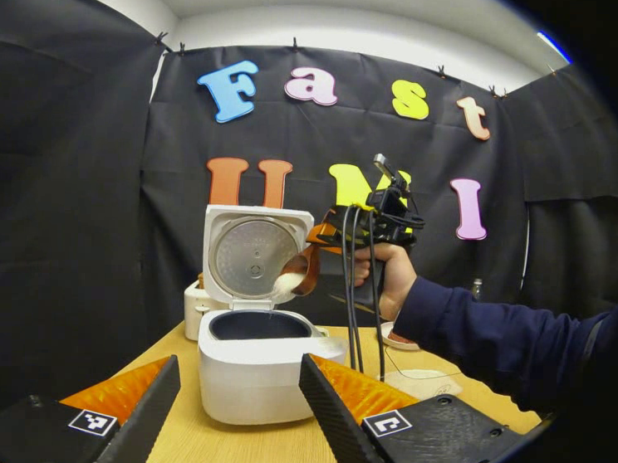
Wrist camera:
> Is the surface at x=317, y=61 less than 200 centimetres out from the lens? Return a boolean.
true
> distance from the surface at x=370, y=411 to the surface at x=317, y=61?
approx 1.289 metres
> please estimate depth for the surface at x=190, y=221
Depth: 0.865 metres.
